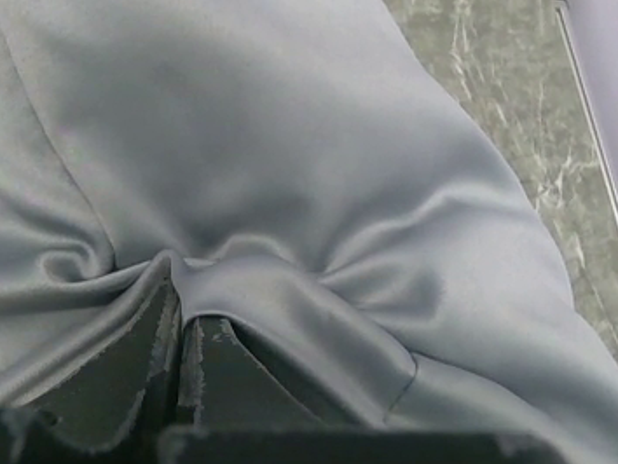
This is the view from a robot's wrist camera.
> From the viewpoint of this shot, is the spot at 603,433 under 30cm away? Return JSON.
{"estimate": true}
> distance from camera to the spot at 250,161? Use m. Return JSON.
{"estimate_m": 0.167}
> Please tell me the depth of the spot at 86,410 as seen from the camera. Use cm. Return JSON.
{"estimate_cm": 7.6}
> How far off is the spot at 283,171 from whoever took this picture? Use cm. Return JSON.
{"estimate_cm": 16.7}
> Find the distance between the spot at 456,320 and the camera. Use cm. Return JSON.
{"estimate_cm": 15.9}
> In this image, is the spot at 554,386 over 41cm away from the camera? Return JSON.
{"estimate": false}
